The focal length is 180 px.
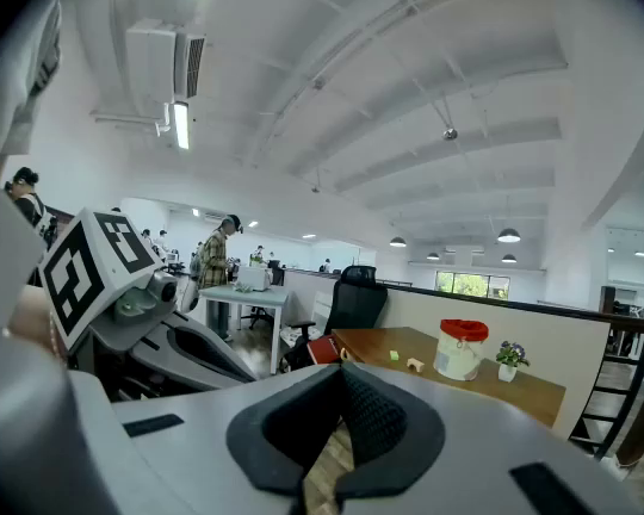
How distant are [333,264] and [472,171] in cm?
455.7

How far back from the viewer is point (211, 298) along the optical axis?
1523 mm

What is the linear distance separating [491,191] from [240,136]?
5.60 metres

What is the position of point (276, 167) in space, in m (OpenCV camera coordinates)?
(-1.188, -2.284, 4.360)

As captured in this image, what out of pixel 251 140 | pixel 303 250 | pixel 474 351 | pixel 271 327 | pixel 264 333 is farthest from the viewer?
pixel 303 250

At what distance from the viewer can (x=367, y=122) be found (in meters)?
2.64

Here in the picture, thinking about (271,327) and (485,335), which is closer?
(485,335)

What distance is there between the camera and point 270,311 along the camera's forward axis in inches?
128.42

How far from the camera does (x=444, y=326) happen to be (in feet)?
1.80

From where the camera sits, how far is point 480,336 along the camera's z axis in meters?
0.44

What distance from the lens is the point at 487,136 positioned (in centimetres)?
205.8

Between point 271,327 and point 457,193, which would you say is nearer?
point 271,327

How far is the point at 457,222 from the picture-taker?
4.64 m

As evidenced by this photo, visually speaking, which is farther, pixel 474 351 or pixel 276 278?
pixel 276 278

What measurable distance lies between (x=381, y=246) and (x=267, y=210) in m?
3.68

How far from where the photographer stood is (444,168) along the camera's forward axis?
3.19 meters

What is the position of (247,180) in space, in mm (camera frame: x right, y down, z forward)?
(-1875, -1925, 4270)

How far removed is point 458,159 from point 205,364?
4.38 meters

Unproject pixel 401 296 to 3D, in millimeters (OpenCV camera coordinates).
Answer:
(600, 291, 1261)

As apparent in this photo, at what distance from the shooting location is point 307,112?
8.502 ft

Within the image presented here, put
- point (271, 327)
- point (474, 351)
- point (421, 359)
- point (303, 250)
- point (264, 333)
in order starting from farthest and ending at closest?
1. point (303, 250)
2. point (271, 327)
3. point (264, 333)
4. point (421, 359)
5. point (474, 351)

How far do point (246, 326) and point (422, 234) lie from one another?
19.325ft

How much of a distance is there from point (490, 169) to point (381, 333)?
420.4 cm
